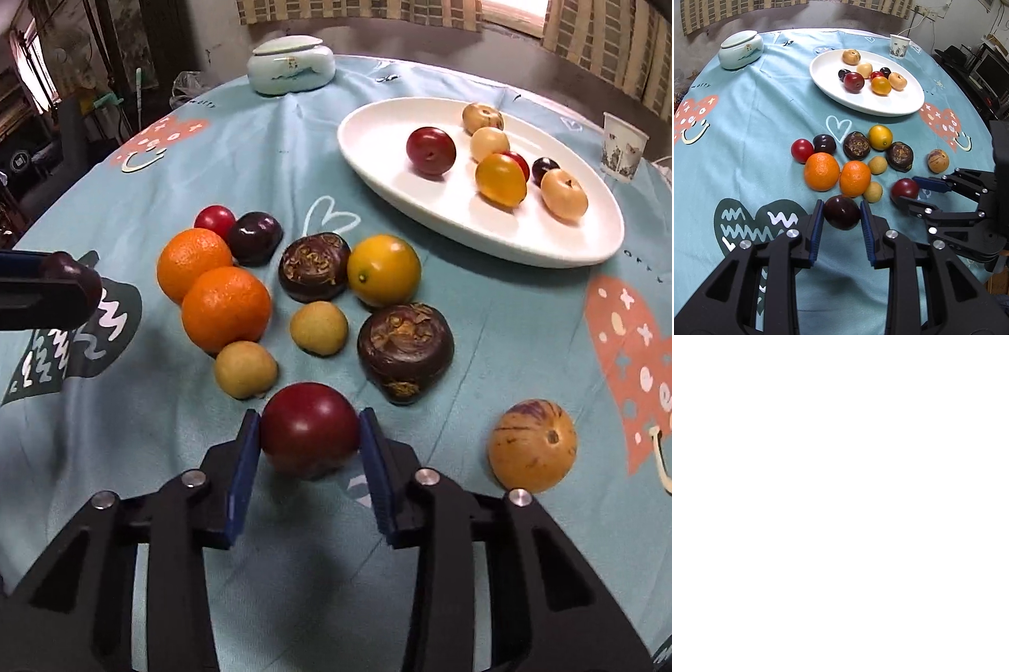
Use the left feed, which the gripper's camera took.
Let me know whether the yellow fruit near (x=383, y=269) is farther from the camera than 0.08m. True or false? true
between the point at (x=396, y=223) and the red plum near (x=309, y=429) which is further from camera the point at (x=396, y=223)
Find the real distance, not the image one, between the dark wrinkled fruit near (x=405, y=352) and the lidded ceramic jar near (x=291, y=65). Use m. 0.431m
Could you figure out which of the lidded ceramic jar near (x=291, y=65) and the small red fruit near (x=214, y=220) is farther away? the lidded ceramic jar
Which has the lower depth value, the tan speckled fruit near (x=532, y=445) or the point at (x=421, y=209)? the tan speckled fruit near (x=532, y=445)
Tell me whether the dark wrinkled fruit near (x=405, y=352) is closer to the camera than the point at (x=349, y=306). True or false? true
